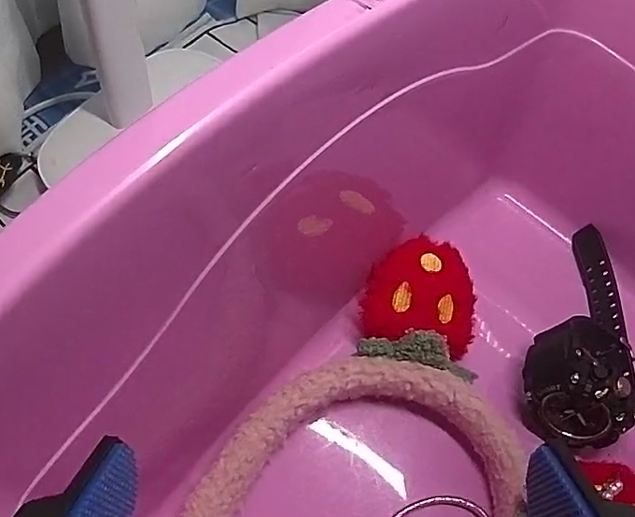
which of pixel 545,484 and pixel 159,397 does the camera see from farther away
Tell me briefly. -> Farther: pixel 159,397
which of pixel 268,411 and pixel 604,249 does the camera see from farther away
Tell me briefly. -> Farther: pixel 604,249
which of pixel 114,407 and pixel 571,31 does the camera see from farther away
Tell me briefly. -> Farther: pixel 571,31
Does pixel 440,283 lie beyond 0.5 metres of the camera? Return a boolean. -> false
